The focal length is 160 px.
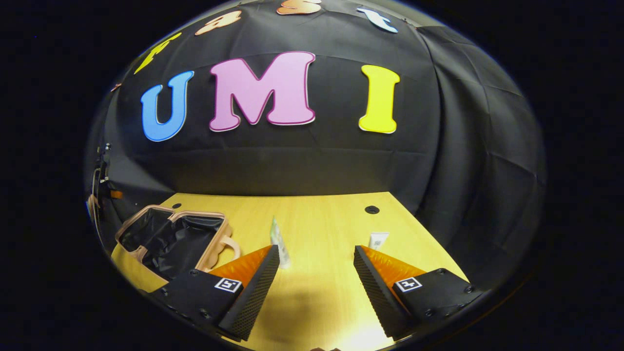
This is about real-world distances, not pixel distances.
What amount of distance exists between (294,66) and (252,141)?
320mm

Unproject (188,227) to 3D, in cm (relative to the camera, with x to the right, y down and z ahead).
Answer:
(-43.3, 18.9, 39.2)

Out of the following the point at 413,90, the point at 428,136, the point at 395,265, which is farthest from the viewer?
the point at 428,136

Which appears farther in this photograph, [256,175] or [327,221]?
[256,175]

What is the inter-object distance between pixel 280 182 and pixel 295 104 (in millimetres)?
330

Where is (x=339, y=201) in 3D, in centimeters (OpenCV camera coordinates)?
(10.5, 9.6, 60.6)

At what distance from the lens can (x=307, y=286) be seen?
10.05 inches

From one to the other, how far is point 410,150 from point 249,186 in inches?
27.63

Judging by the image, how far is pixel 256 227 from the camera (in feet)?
1.48

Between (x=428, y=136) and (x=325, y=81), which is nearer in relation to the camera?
(x=325, y=81)

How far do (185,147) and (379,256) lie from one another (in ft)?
2.27

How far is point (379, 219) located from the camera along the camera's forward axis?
1.570ft

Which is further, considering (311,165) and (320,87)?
(311,165)

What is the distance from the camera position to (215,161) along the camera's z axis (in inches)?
20.02

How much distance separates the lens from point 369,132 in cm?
51.5

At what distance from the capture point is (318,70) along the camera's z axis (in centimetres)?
38.9

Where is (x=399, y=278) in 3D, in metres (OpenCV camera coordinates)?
(0.059, 0.075, 0.072)

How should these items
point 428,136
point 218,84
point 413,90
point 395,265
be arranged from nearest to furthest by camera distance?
point 395,265, point 218,84, point 413,90, point 428,136

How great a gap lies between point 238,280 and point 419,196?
86.1 cm

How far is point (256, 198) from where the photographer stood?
24.59 inches

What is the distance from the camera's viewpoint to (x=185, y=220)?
0.39 m

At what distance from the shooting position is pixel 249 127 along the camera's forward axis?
1.500 ft

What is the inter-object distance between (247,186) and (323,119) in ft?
1.36
